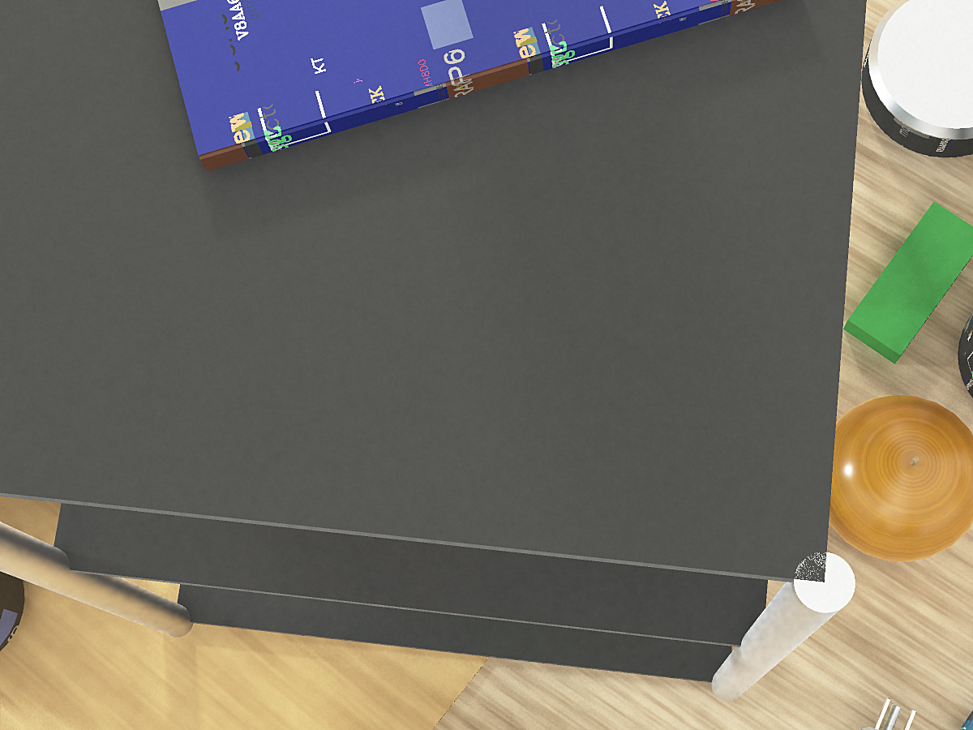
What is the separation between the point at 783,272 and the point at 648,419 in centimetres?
5.6

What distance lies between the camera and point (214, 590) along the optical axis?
864 millimetres

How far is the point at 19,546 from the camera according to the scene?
2.013ft

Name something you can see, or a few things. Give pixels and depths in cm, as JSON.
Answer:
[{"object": "block", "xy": [913, 283], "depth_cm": 86.9}]

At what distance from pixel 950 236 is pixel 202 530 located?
42.0cm

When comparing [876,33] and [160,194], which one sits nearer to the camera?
[160,194]

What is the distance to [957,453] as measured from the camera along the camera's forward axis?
0.796 meters

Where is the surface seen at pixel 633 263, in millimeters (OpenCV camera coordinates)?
(41, -28, 480)

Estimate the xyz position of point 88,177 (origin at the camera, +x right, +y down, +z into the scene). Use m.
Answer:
(-0.114, -0.054, 0.498)

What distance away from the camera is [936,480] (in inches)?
31.09

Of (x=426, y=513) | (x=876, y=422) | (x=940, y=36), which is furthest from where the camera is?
(x=940, y=36)

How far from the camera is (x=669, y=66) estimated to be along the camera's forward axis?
0.493 metres

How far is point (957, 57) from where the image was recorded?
0.878 meters

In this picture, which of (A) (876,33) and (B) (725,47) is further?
(A) (876,33)

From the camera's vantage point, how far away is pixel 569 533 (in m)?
0.462

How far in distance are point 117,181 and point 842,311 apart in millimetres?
208

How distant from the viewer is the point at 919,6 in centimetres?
88.6

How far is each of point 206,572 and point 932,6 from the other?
48.0 cm
